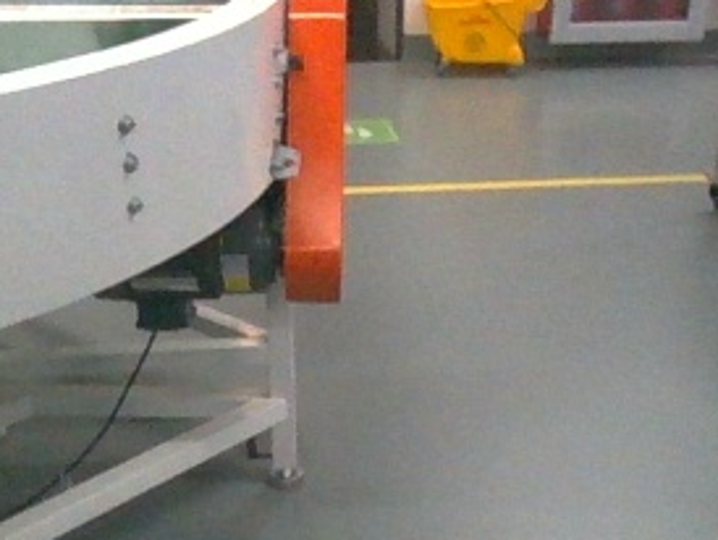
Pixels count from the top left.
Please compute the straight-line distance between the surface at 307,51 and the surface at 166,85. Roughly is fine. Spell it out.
Thirty-nine centimetres

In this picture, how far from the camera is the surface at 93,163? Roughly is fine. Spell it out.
One hundred thirteen centimetres

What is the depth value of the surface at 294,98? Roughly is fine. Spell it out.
One hundred fifty-five centimetres

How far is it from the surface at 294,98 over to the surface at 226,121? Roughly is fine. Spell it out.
Twenty-five centimetres

